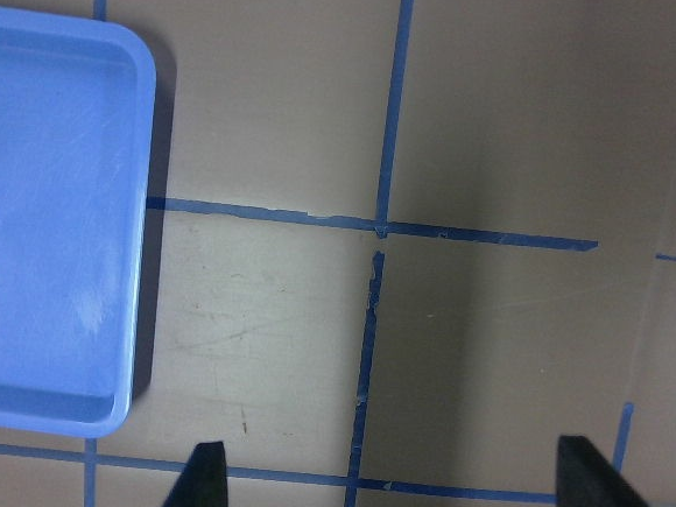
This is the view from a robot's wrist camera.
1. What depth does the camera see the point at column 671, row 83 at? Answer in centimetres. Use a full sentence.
The point at column 671, row 83 appears at a camera distance of 43.5 cm.
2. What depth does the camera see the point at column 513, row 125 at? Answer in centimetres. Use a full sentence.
The point at column 513, row 125 appears at a camera distance of 44.1 cm.
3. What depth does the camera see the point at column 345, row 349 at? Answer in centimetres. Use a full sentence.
The point at column 345, row 349 appears at a camera distance of 47.6 cm.
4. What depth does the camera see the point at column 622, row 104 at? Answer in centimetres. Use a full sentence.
The point at column 622, row 104 appears at a camera distance of 43.8 cm.
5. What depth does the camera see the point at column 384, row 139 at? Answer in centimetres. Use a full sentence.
The point at column 384, row 139 appears at a camera distance of 44.5 cm.
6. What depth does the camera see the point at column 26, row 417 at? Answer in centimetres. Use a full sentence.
The point at column 26, row 417 appears at a camera distance of 45.9 cm.
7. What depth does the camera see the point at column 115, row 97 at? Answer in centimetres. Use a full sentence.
The camera's distance to the point at column 115, row 97 comes out to 43.9 cm.
